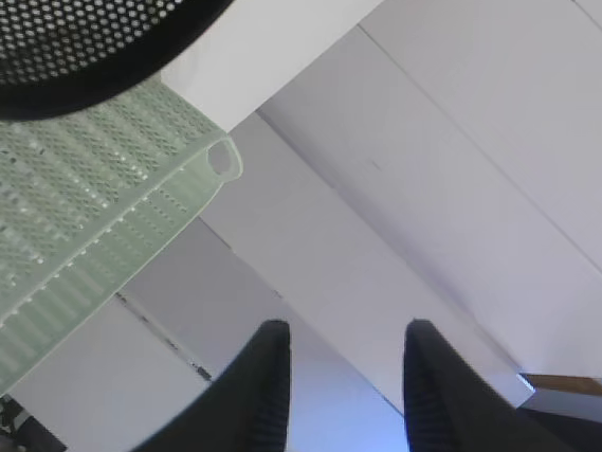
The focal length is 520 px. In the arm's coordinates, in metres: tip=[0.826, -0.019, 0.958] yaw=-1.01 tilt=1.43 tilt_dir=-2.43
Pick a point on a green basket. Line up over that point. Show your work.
Green basket: pixel (102, 183)
Spot straight below the gripper: (84, 117)
Offset right in the picture ≈ -0.053 m (measured parallel to the ground, though from here the point appears right of the landing spot)
Offset up in the picture ≈ -0.115 m
Picture right, in the arm's axes = (cos(yaw), sin(yaw)) = (cos(-1.01), sin(-1.01)) = (0.532, -0.847)
Picture up, in the arm's axes = (-sin(yaw), cos(yaw)) = (0.847, 0.532)
Move = offset right · picture right + offset up · picture up = -0.053 · (0.532, -0.847) + (-0.115) · (0.847, 0.532) = (-0.126, -0.016) m
Target = tip + move = (0.826, -0.019) + (-0.126, -0.016) = (0.700, -0.035) m
Distance to move = √((-0.126)² + (-0.016)²) = 0.127 m
Lined up to begin with (within 0.02 m)? 0.127 ≥ 0.02, so no
